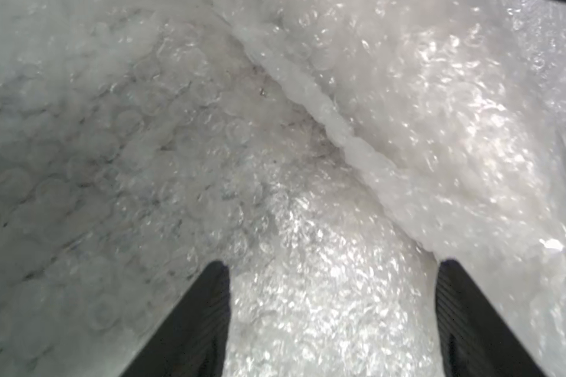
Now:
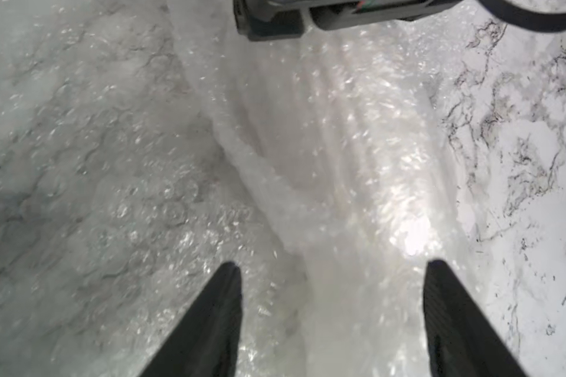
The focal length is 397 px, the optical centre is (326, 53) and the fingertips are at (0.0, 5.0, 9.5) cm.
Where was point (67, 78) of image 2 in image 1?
[164, 37]
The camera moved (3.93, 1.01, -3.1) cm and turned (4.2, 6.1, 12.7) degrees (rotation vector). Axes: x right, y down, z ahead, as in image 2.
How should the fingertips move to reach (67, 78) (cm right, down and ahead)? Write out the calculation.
In image 1: (164, 37)
Lens distortion: small
With the camera's turn undone = (164, 37) rotated by (-4.2, -6.1, -12.7) degrees = (116, 109)
Parallax in x = 116 - 67 = 49 px
Pixels from centre = 116 - 326 = -210 px
Depth = (focal length · move right - pixels from centre · move ahead) / parallax = (397 · 3.93 - (-210) · (-3.1)) / 49 = (1560.21 - 651) / 49 = 909.21 / 49 = 18.6 cm
Right of the camera = (x - centre x) · depth / focal length = (67 - 326) · 18.6 / 397 = -12.1 cm
Down from the camera = (y - centre y) · depth / focal length = (78 - 53) · 18.6 / 397 = 1.2 cm
Offset = (right, down, depth) - fingertips = (-12.1, 1.2, 18.6) - (0.0, 5.0, 9.5) = (-12.1, -3.8, 9.1) cm
Would the fingertips close on that exact spot? no
